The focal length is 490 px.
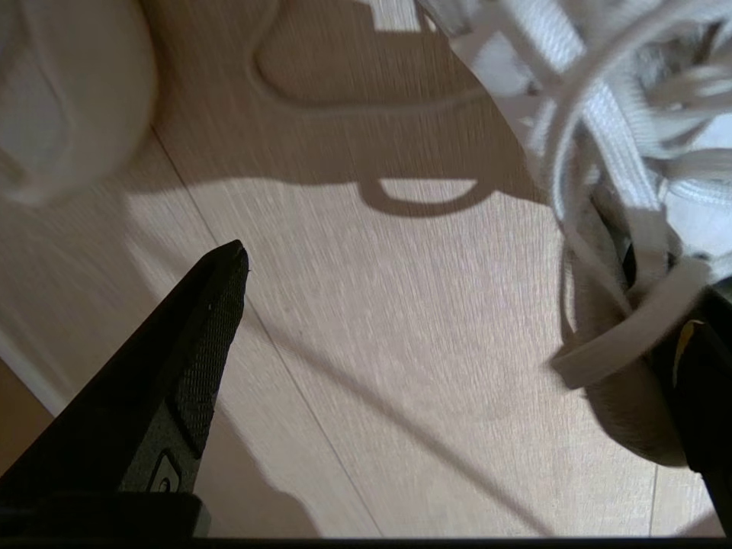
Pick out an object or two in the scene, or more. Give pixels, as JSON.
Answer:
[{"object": "laces", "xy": [668, 152]}]

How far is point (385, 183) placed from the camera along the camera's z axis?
8.03 inches

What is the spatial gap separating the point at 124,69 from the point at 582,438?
292 mm

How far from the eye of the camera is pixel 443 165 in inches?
7.63

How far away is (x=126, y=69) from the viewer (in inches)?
7.41

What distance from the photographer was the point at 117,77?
0.625 ft

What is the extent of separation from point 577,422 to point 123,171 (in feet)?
0.87

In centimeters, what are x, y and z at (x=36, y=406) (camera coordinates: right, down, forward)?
(-20.8, 8.3, 32.1)

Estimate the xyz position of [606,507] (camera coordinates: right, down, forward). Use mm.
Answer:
(163, 158, 319)

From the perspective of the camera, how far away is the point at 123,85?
0.19m

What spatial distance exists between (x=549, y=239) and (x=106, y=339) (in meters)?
0.24

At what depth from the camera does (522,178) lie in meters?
0.19

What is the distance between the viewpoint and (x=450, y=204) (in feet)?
0.67

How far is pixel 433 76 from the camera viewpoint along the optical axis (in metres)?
0.17

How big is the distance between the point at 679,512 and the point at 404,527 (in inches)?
7.67
